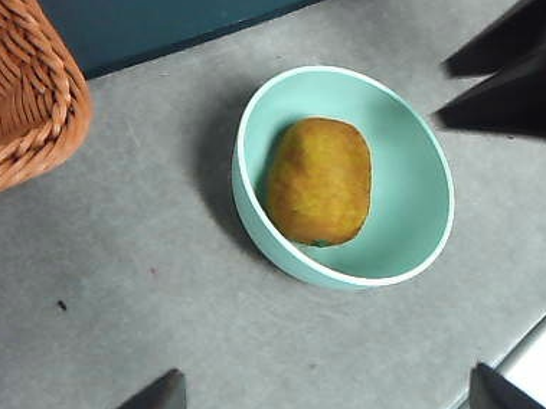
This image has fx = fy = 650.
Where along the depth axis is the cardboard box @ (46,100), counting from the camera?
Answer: I can't answer that: there isn't a cardboard box in the photo.
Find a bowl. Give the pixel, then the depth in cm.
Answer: (409,183), 37.2cm
